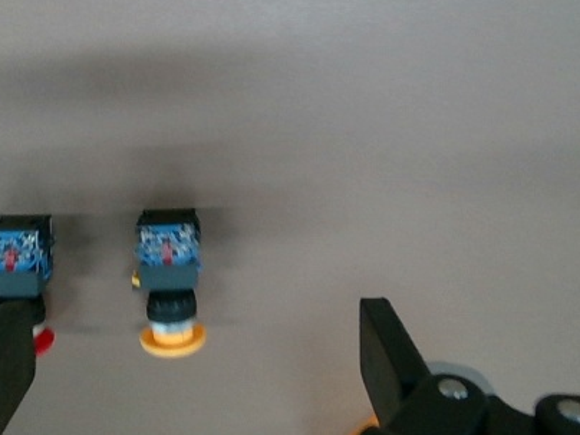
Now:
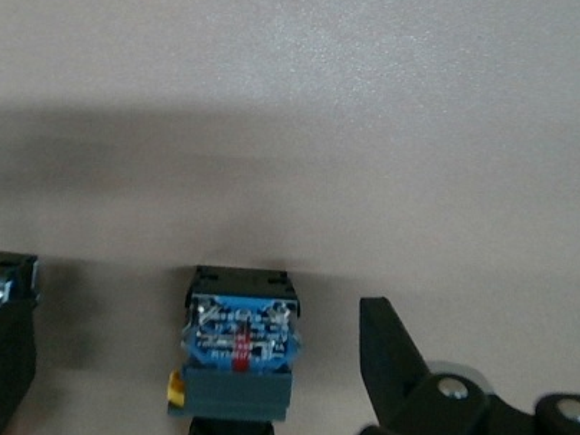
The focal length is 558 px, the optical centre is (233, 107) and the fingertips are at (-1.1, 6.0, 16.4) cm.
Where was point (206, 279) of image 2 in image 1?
[146, 217]
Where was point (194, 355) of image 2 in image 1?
[142, 258]
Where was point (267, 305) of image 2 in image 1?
[178, 227]
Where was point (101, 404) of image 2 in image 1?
[100, 291]
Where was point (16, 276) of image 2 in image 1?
[40, 228]
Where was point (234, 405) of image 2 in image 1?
[169, 281]
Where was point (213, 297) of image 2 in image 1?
[148, 227]
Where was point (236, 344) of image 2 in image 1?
[163, 250]
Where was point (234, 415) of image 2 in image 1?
[171, 286]
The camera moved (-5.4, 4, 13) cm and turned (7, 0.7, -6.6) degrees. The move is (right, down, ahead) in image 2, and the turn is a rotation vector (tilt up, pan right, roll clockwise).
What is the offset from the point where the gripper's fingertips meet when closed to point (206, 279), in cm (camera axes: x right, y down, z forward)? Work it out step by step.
In image 1: (146, 217)
Lens distortion: small
Without the rotation = (146, 217) rotated by (-7, -0.7, 6.6) degrees = (120, 278)
Shift in x = 120 − 206 = -86 px
Pixels from centre = 120 − 233 = -113 px
Depth = (focal length × move right − pixels from centre × move ahead) / shift = (558 × (-5.4) − (-113) × 13) / (-86) = (-3013.2 − (-1469)) / (-86) = -1544.2 / (-86) = 18.0 cm
Right of the camera = (x − centre x) × depth / focal length = (206 − 233) × 18.0 / 558 = -0.9 cm
Down from the camera = (y − centre y) × depth / focal length = (279 − 107) × 18.0 / 558 = 5.5 cm
From the fingertips = (right, down, depth) − fingertips = (-0.9, 5.5, 18.0) − (-1.1, 6.0, 16.4) = (0.2, -0.5, 1.6) cm
Between the fingers? no
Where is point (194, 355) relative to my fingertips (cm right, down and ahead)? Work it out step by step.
In image 1: (142, 258)
Lens distortion: small
Without the rotation = (142, 258) rotated by (-7, -0.7, 6.6) degrees = (110, 322)
Shift in x = 110 − 194 = -84 px
Pixels from centre = 110 − 233 = -123 px
Depth = (focal length × move right − pixels from centre × move ahead) / shift = (558 × (-5.4) − (-123) × 13) / (-84) = (-3013.2 − (-1599)) / (-84) = -1414.2 / (-84) = 16.8 cm
Right of the camera = (x − centre x) × depth / focal length = (194 − 233) × 16.8 / 558 = -1.2 cm
Down from the camera = (y − centre y) × depth / focal length = (355 − 107) × 16.8 / 558 = 7.5 cm
From the fingertips = (right, down, depth) − fingertips = (-1.2, 7.5, 16.8) − (-1.1, 6.0, 16.4) = (-0.1, 1.5, 0.4) cm
Between the fingers? maybe
